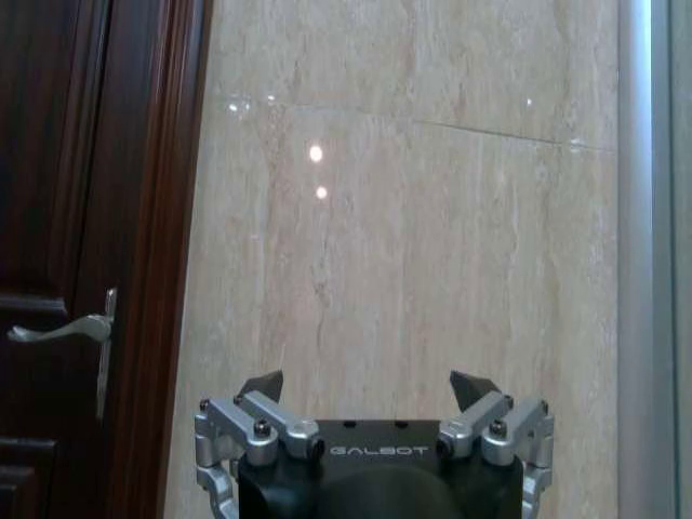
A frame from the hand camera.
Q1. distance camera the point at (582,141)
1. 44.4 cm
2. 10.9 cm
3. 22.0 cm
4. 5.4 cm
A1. 1.

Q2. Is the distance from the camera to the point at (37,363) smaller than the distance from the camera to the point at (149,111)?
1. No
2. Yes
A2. 1.

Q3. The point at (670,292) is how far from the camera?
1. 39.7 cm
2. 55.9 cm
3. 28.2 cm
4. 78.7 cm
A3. 1.

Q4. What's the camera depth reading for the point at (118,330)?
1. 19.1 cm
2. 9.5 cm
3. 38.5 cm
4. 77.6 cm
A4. 3.

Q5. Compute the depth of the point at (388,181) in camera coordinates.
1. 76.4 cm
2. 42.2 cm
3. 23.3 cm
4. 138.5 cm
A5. 2.

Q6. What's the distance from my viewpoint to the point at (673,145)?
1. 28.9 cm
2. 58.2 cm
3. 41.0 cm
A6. 3.

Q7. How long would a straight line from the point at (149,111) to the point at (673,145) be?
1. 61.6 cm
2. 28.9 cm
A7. 1.

